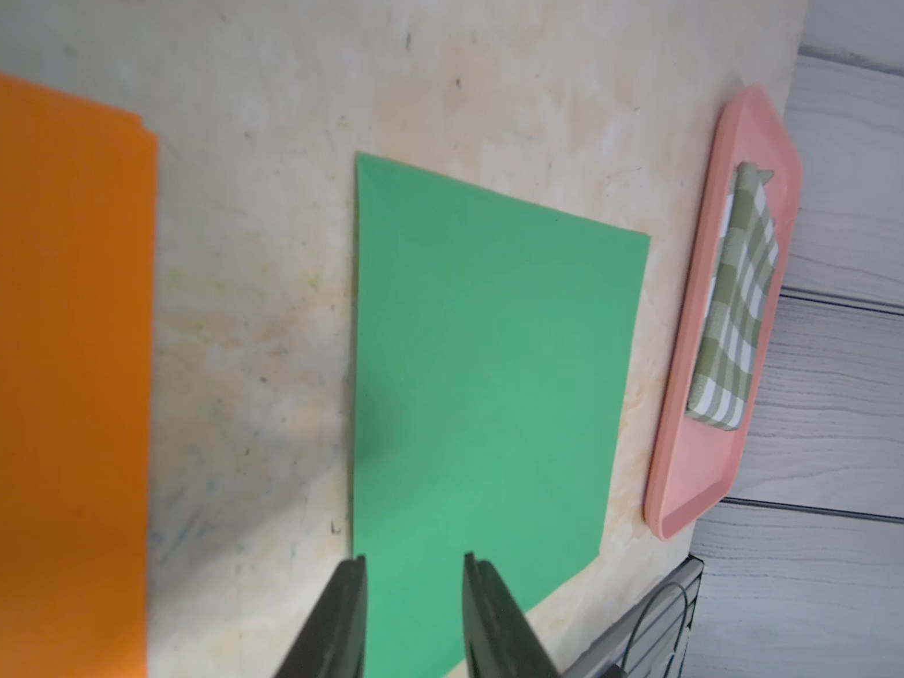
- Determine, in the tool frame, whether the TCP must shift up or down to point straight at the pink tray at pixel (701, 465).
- Down
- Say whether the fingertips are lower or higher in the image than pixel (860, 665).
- Higher
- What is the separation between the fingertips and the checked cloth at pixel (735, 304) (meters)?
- 0.314 meters
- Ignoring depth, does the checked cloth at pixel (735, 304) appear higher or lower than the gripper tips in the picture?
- Higher
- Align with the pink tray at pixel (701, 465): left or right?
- Right
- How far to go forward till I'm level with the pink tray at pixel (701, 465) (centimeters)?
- 19.6 centimeters
